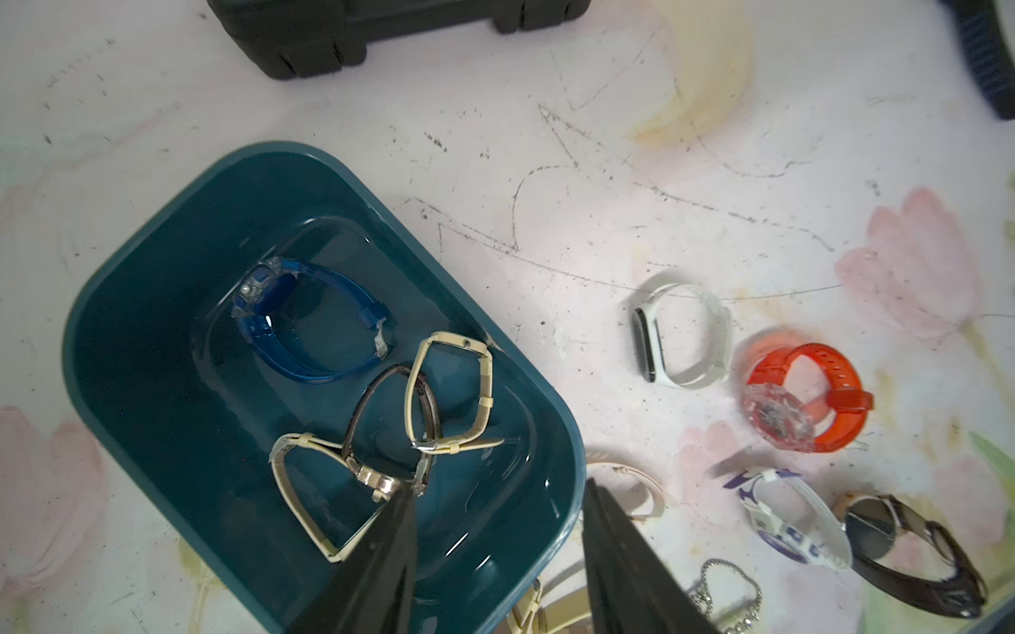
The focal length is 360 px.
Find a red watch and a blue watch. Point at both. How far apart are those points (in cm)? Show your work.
Red watch: pixel (777, 412), depth: about 21.9 cm
Blue watch: pixel (266, 289), depth: about 20.5 cm
Difference across the image: about 31.4 cm
Depth difference = 21.9 - 20.5 = 1.4 cm
Distance = sqrt(difference across the image^2 + depth difference^2) = sqrt(31.4^2 + 1.4^2) = 31.4 cm
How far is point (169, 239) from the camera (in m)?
0.182
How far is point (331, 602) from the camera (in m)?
0.062
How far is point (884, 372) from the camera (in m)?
0.253
